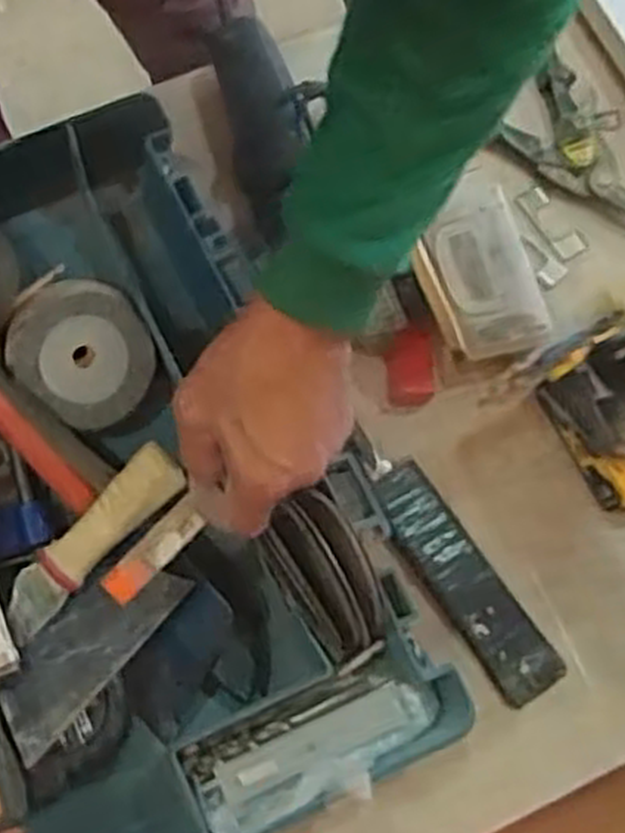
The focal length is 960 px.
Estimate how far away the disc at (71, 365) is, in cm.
68.4
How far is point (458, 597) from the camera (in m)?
0.652
